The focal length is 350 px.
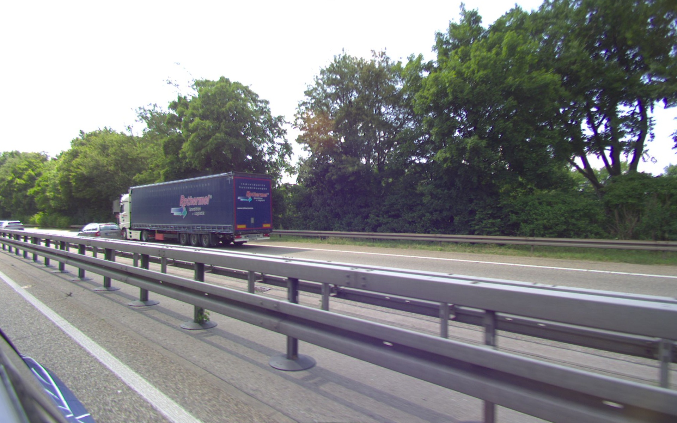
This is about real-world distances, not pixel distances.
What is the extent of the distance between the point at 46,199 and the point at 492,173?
243 feet

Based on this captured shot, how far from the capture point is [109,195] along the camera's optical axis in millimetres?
44322

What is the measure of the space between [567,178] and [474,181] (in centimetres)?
415

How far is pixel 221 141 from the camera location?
28.8 m

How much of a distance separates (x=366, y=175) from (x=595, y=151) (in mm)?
14312

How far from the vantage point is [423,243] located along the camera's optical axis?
723 inches

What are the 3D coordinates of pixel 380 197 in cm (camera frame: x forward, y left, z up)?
(2433, -331, 84)

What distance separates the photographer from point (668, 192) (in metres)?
14.3

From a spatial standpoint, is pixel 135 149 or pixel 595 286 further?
pixel 135 149

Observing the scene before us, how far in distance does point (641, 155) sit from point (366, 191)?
15921mm

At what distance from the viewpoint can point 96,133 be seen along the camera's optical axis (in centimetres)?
5651

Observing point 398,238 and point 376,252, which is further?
point 398,238

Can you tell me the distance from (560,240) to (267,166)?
91.5ft

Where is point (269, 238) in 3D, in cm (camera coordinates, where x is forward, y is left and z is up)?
(1802, 326, -142)

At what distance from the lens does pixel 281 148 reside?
35.9 meters

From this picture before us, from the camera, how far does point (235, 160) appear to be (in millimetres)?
33455

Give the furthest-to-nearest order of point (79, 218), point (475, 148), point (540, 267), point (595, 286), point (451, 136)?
point (79, 218)
point (451, 136)
point (475, 148)
point (540, 267)
point (595, 286)

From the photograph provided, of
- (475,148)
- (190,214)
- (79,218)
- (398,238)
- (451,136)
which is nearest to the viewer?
(475,148)

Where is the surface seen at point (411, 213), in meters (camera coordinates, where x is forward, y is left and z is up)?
(21.16, -4.69, -0.17)

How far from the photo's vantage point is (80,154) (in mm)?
52048

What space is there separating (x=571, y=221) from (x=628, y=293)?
9096 mm

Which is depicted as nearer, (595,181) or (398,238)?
(398,238)

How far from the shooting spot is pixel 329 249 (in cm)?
1863
